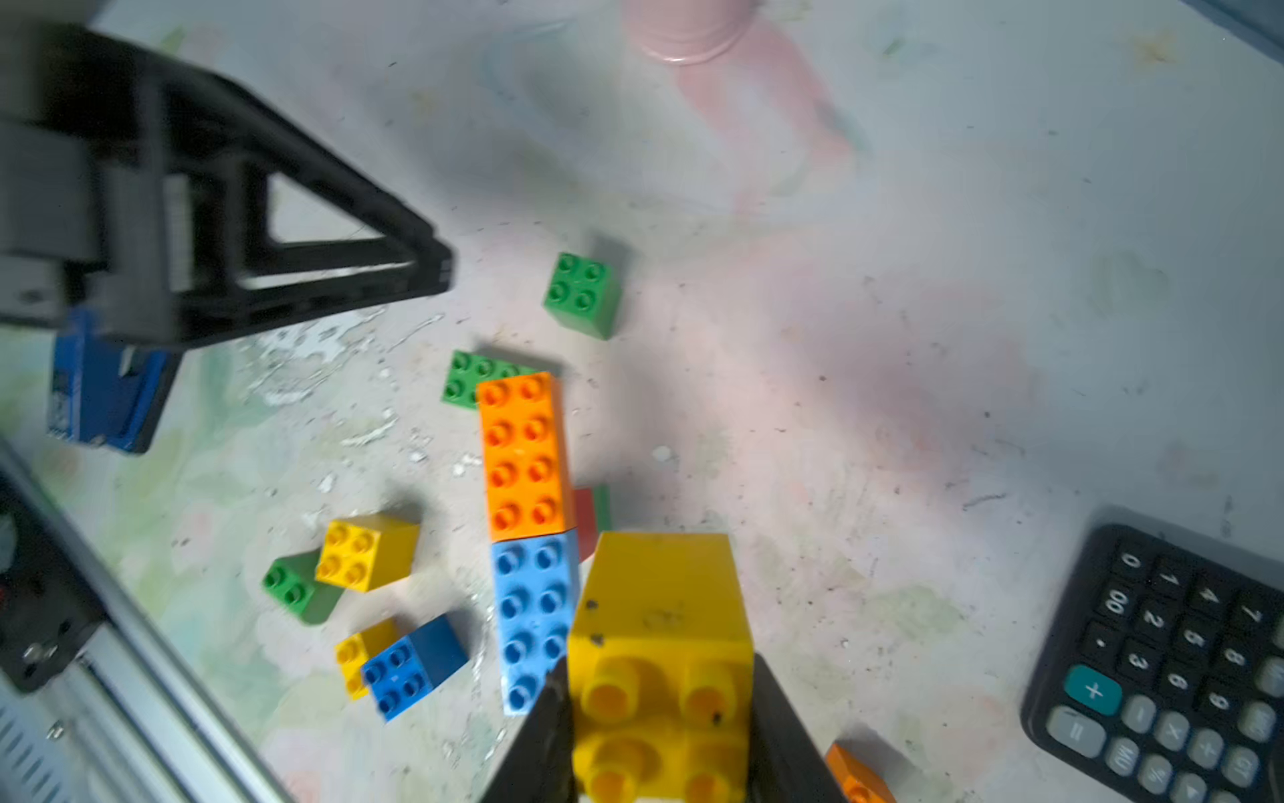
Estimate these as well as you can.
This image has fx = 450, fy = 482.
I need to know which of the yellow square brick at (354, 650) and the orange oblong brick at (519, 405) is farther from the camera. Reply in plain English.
the yellow square brick

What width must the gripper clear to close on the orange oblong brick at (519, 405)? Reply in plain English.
3.5 centimeters wide.

